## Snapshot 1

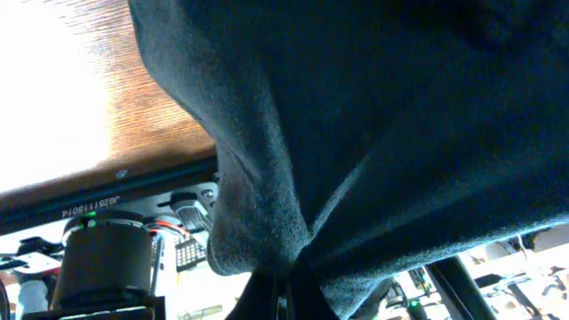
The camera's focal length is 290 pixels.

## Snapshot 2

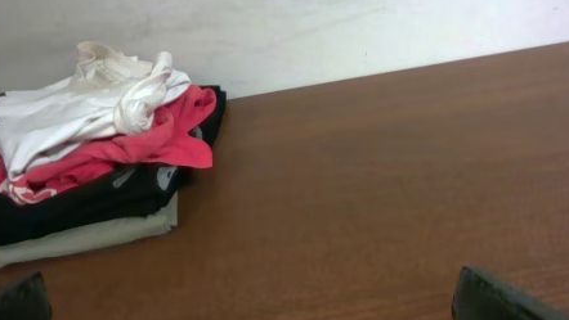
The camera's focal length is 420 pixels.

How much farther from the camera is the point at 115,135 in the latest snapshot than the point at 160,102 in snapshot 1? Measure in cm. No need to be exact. 19 centimetres
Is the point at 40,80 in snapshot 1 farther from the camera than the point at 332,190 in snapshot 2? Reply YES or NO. NO
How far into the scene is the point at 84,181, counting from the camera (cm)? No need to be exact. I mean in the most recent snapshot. 37 centimetres
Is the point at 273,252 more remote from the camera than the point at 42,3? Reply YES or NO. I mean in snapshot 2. NO
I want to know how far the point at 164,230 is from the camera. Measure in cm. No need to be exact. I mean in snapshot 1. 27 centimetres
